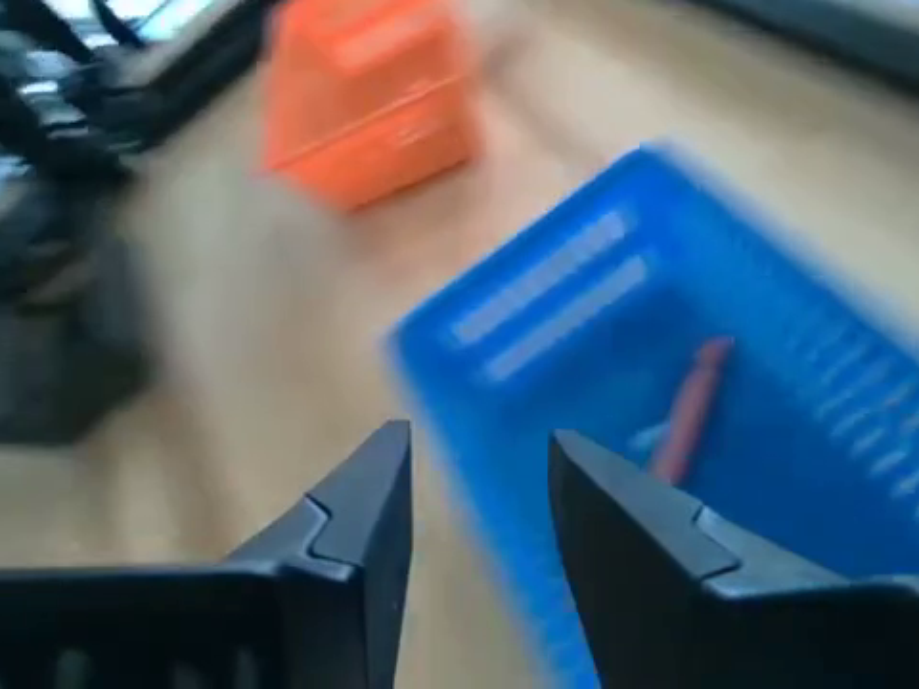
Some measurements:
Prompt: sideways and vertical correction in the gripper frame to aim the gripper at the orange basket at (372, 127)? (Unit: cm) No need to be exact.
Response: 4 left, then 5 up

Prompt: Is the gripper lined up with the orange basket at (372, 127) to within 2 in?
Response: No.

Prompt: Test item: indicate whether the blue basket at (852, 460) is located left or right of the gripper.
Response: right

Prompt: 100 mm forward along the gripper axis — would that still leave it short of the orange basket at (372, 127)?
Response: Yes.

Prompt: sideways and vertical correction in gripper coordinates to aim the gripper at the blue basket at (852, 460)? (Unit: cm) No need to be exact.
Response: 11 right, then 4 down

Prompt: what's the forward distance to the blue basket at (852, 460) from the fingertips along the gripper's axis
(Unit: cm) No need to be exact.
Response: 6

